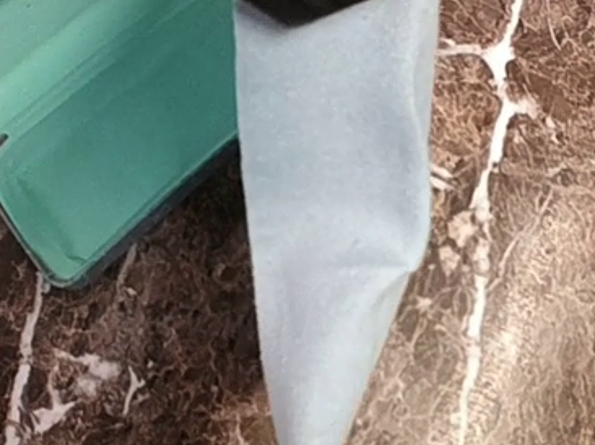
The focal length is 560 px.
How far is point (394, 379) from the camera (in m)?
0.198
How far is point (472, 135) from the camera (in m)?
0.225
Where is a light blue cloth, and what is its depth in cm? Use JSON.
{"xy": [334, 88], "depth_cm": 9.1}
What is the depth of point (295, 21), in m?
0.070
